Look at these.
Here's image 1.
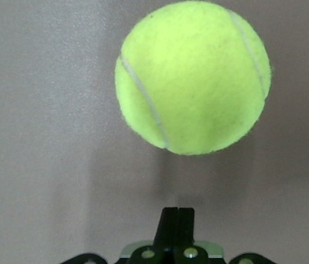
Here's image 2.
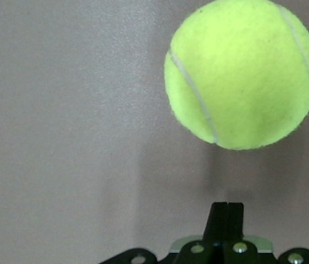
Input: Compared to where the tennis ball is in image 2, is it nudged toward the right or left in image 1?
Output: left
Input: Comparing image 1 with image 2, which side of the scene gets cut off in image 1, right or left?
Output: left
